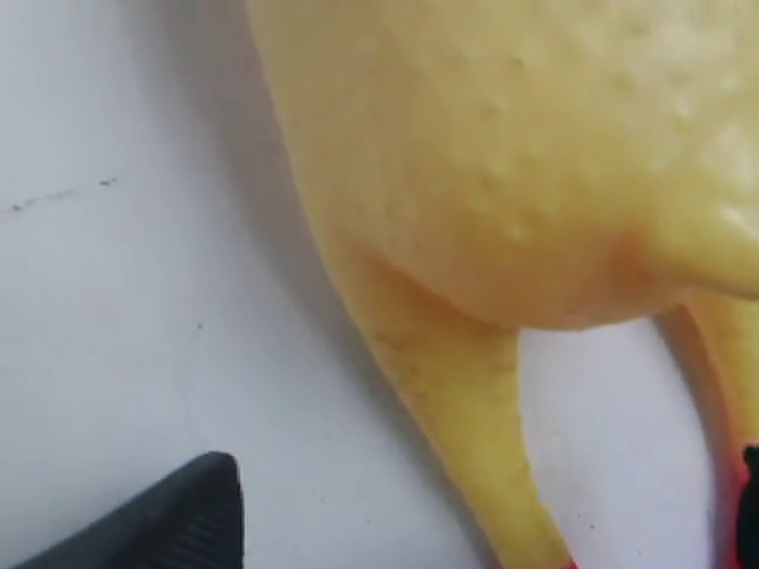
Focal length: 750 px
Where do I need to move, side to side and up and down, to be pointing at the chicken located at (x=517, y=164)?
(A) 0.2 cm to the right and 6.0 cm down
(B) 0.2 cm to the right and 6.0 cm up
B
